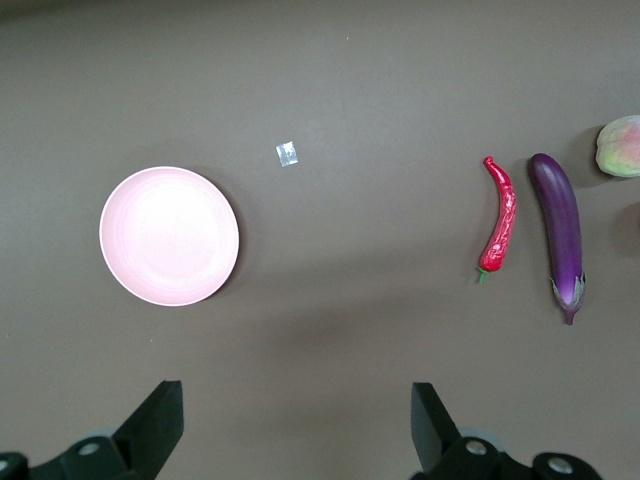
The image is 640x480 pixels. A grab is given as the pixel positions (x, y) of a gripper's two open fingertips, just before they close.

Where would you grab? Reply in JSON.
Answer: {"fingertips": [[533, 234], [584, 226]]}

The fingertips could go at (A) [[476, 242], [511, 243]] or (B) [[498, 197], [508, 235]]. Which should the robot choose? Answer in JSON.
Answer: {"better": "A", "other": "finger_hits_object"}

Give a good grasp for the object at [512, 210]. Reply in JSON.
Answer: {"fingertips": [[487, 218], [517, 221]]}

